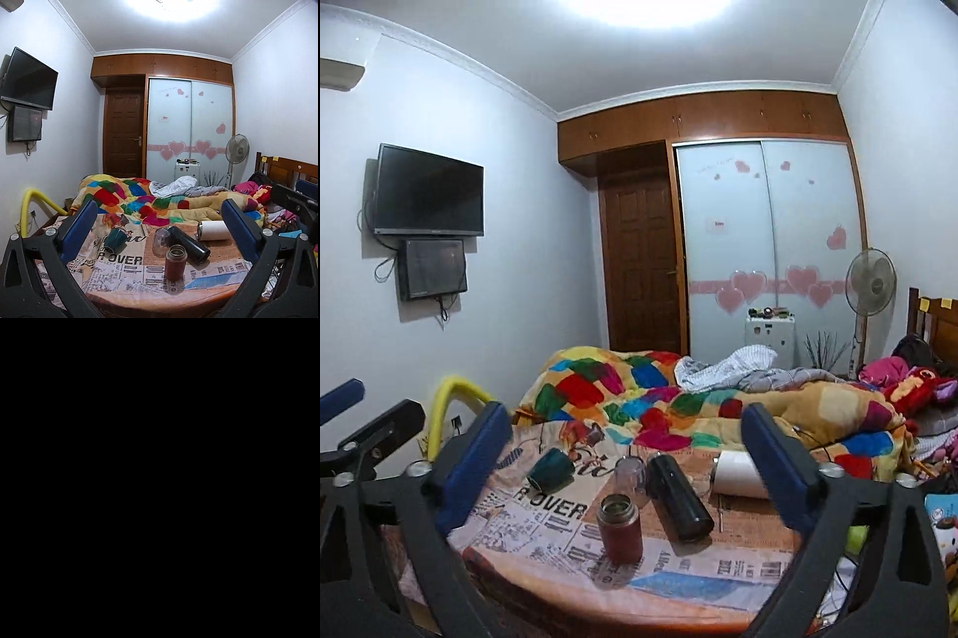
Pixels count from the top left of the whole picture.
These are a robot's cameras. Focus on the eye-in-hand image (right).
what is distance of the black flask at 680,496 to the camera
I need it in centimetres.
43.4 centimetres

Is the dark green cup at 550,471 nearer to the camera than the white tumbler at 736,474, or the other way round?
The white tumbler

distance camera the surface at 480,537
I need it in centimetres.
38.3 centimetres

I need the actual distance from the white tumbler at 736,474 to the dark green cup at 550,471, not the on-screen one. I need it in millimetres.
355 millimetres

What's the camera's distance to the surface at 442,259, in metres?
1.262 metres

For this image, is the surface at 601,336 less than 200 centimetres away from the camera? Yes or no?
No

